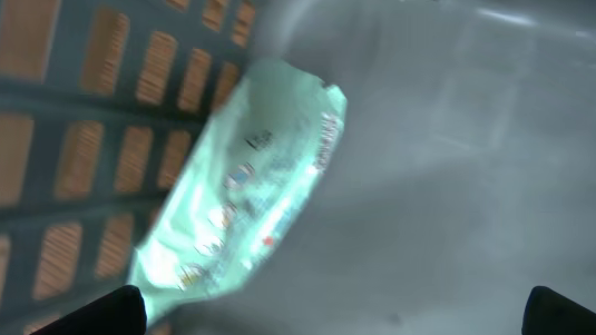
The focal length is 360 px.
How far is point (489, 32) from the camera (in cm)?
17.8
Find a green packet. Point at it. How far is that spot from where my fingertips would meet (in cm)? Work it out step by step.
Where the fingertips would meet: at (324, 307), depth ≈ 9.5 cm
Green packet: at (267, 139), depth ≈ 16.5 cm
Ahead = object depth - fingertip depth = 16.5 - 9.5 = 7.0 cm
Right of the fingertips ≈ -2.7 cm
Down from the fingertips ≈ -5.2 cm
Straight-line distance = √(ahead² + right² + down²) = √(7.0² + (-2.7)² + (-5.2)²) = 9.1 cm
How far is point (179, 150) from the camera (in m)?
0.168
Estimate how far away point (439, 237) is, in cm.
19.1
